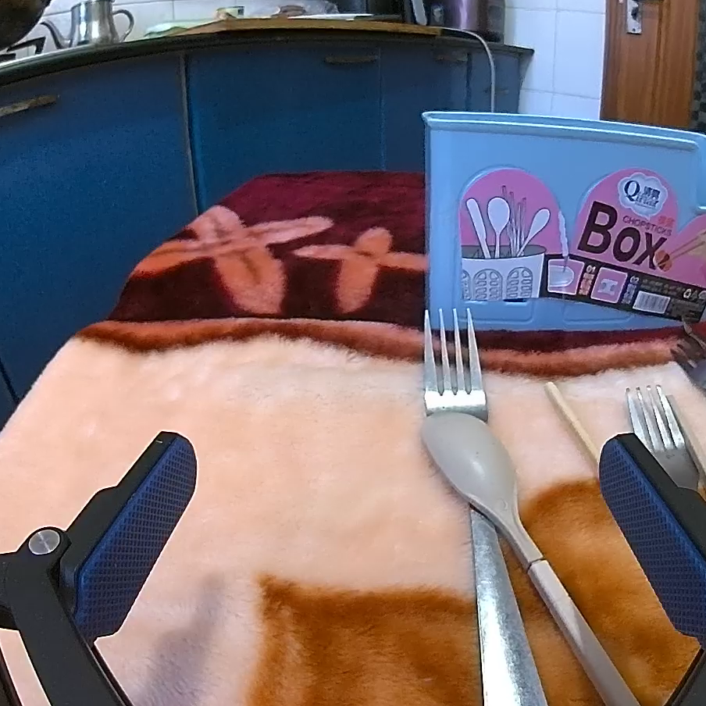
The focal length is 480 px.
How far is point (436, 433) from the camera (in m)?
0.180
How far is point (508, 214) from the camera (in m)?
0.231
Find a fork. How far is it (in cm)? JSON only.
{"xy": [510, 652], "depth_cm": 10.6}
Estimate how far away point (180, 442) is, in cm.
10.1
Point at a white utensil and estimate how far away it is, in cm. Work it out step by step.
Pixel: (475, 208)
Edges: (470, 197), (490, 257)
Size in the image = sqrt((490 - 470)^2 + (257 - 197)^2) = 63 px
Physical size: about 3.2 cm
Depth = focal length * physical size / size in the image = 480 * 3.2 / 63 = 24.4 cm
